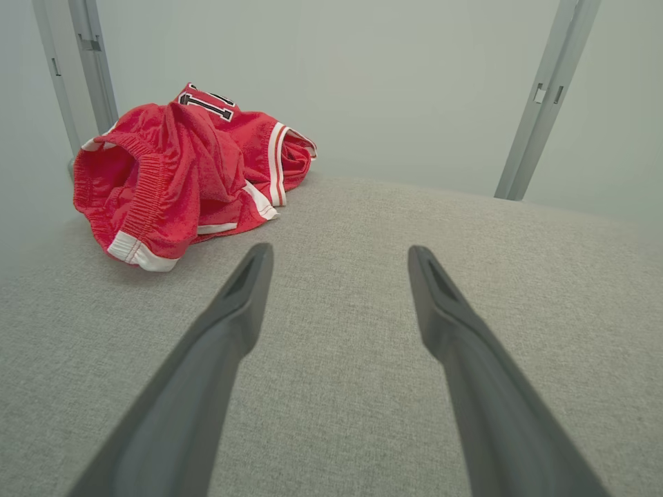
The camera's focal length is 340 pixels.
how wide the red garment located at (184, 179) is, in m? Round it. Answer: 0.14
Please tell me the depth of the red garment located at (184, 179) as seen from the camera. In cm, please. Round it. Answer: 27
